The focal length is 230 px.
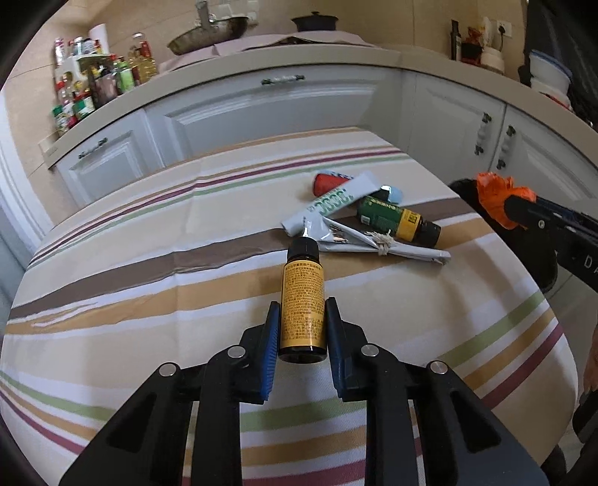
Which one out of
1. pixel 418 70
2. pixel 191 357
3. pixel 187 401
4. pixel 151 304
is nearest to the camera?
pixel 187 401

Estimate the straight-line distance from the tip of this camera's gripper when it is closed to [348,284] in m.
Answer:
0.041

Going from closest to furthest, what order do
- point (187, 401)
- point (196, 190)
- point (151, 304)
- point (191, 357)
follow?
point (187, 401), point (191, 357), point (151, 304), point (196, 190)

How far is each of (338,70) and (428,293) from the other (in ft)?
2.219

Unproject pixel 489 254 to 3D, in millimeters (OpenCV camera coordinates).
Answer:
(170, 3, 158)

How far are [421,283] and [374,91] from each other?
72.0 centimetres

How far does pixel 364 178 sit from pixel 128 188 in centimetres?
37.8

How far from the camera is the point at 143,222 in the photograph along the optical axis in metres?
0.229

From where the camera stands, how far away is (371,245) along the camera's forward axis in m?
0.162

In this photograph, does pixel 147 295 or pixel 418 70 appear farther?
pixel 418 70

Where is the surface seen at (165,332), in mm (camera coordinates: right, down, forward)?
(-98, 58, 135)

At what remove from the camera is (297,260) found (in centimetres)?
12.5

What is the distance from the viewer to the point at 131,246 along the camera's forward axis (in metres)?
0.200

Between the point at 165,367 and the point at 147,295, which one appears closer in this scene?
the point at 165,367

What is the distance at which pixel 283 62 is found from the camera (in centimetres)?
45.8

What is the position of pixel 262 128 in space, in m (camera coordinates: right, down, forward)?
(-0.118, -0.364, 0.602)

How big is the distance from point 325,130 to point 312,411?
0.408 metres

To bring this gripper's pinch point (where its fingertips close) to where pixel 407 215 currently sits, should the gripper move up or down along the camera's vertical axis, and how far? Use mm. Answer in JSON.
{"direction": "up", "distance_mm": 62}

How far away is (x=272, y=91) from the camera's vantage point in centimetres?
52.5

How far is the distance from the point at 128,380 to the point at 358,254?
0.652 ft

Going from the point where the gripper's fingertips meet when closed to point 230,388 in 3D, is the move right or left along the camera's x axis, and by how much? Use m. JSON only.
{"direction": "left", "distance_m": 0.022}

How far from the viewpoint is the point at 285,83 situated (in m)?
0.517

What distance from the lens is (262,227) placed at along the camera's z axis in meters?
0.201

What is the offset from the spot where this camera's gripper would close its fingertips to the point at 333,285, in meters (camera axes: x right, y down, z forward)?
(0.022, -0.012, 0.024)

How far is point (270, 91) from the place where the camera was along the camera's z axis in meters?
0.523

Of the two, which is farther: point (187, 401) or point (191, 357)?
point (191, 357)

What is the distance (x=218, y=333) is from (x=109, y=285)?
142 mm
